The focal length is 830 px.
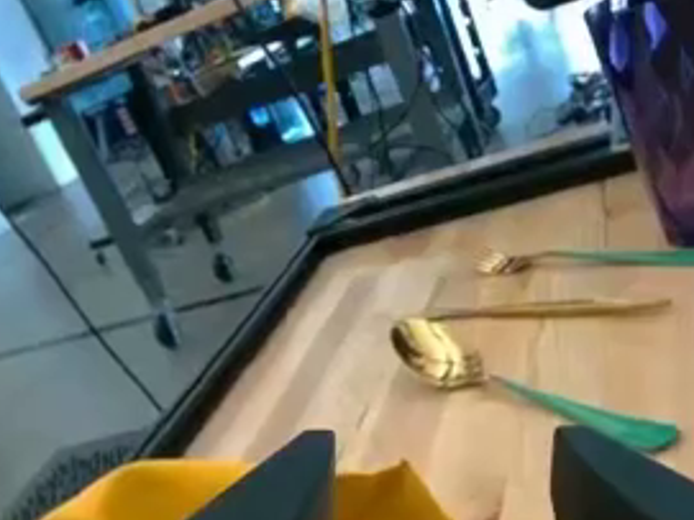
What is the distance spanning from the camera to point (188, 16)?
2.539 meters

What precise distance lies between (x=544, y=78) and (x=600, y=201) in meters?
3.444

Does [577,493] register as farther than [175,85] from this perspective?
No

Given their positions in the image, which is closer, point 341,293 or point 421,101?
point 341,293

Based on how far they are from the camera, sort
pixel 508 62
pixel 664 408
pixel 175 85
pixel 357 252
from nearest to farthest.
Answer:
pixel 664 408 → pixel 357 252 → pixel 175 85 → pixel 508 62

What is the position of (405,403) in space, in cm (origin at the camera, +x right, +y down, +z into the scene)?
(3.5, 8.5, 48.5)

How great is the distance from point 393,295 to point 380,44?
201.0 cm

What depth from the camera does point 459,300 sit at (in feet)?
1.935

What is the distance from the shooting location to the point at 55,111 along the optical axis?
2.979 m

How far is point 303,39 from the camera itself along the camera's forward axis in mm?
3179

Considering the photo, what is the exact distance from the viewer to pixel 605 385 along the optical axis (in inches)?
16.53

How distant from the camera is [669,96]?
49.5 cm

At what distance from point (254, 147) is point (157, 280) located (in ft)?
2.599

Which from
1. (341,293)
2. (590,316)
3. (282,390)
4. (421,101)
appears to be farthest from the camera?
(421,101)

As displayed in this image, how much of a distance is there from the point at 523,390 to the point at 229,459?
0.188 m

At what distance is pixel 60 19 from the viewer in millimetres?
4178

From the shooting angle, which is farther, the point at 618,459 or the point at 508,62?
the point at 508,62

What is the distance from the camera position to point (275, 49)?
3199mm

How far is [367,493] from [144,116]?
334.1 cm

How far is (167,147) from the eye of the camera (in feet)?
11.467

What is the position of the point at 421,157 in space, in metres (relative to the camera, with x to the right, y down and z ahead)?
(0.230, -0.310, 2.573)

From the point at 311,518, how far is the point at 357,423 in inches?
16.21

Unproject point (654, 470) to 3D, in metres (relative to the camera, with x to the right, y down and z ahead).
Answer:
(0.033, 0.023, 0.087)
